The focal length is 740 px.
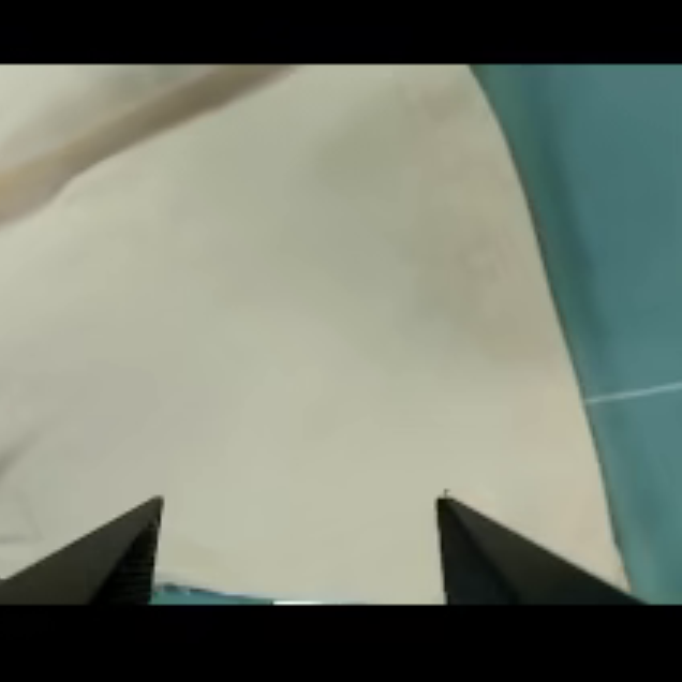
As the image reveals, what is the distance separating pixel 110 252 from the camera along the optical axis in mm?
302

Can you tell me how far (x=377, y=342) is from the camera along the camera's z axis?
24.4cm

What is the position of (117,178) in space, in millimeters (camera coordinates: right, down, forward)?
(-88, -64, 287)

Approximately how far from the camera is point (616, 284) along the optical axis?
0.20 metres

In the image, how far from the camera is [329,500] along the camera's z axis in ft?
0.91

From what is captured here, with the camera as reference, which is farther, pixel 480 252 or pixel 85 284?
pixel 85 284

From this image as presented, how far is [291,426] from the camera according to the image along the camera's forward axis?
0.28 m

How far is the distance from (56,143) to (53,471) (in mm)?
170

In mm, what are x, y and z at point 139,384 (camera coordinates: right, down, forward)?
(-88, 19, 317)

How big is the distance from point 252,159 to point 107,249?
0.09 meters

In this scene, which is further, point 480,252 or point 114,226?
point 114,226

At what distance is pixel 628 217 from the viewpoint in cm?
19.2

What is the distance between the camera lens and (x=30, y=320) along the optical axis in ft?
1.13

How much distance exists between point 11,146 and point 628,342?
0.26 m

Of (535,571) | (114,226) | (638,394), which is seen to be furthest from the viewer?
(114,226)

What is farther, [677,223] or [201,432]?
[201,432]

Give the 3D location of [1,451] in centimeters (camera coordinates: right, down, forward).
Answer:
(-18.2, 5.9, 38.3)

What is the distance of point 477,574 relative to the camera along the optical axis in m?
0.17

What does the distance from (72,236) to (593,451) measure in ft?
0.74

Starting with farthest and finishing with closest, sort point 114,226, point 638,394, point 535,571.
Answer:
point 114,226 > point 638,394 > point 535,571

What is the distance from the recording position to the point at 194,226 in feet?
0.89

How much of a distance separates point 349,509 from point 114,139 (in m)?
0.17

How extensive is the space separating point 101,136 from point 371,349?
13.7 cm
